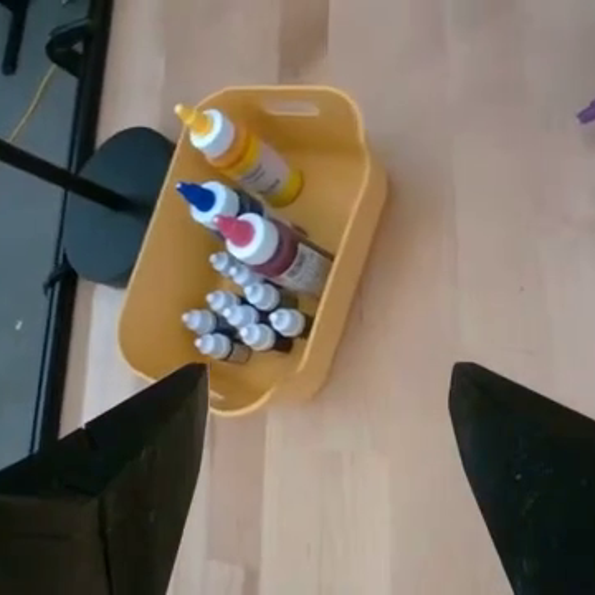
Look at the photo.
Suppose you drive the end effector forward by 0.4 meters. Would you still come up short of the yellow tray at (303, 118)? Write 1 for yes and 0 for no. Answer: 0
